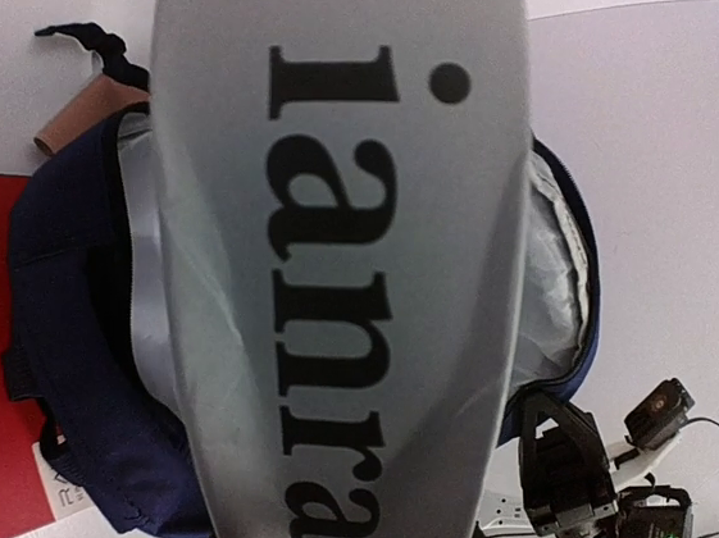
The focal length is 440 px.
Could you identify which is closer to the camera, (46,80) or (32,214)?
(32,214)

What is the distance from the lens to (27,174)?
237 mm

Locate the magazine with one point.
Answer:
[337,286]

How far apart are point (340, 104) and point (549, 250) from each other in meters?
0.198

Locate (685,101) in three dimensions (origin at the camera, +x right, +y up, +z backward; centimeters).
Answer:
(54.1, 27.5, -54.8)

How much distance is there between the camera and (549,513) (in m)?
0.258

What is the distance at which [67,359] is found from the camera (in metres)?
0.164

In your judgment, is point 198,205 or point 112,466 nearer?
point 198,205

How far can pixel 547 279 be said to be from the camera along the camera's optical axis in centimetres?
22.2

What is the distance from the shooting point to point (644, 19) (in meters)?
0.555

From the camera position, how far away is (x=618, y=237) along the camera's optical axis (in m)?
0.636

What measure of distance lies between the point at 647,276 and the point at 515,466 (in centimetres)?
42.7

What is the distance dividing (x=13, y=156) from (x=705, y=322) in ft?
2.961

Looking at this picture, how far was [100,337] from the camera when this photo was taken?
0.165 m

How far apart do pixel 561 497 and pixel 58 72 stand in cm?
48.7

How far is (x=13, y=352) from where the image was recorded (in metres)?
0.203

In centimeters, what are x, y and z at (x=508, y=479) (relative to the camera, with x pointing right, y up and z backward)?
(29.1, -41.1, -75.2)

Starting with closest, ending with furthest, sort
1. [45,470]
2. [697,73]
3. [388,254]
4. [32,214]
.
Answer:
[388,254] < [32,214] < [45,470] < [697,73]
